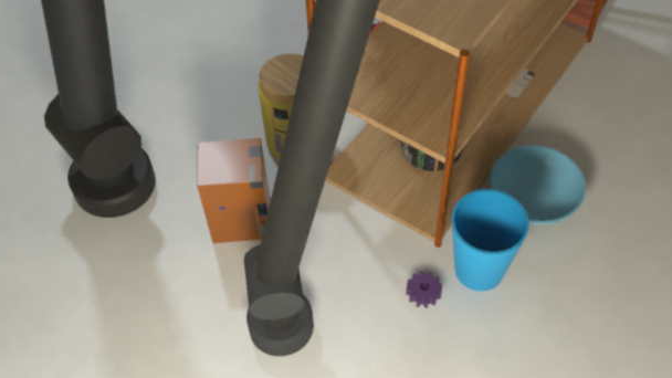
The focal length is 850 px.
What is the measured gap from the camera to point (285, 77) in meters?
0.997

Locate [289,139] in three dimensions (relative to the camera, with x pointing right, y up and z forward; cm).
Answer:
(-3.7, 3.9, 67.5)

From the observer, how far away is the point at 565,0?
1.010m

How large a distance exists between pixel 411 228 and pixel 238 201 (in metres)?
0.214

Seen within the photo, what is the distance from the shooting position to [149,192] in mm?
1050

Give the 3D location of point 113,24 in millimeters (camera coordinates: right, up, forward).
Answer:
(-316, 234, 1236)

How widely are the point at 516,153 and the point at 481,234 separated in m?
0.134

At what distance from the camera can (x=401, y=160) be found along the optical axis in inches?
42.20

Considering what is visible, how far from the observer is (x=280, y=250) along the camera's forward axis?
782 millimetres

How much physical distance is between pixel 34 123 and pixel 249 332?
432 millimetres

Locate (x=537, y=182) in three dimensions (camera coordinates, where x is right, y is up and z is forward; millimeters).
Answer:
(253, 8, 1052)

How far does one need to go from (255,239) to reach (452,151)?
0.285 meters

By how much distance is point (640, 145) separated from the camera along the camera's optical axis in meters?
1.088

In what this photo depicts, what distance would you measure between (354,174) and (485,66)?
219mm

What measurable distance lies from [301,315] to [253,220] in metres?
0.132

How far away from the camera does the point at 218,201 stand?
3.112ft

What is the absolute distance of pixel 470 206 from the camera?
93.7cm

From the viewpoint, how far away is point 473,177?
1.054m
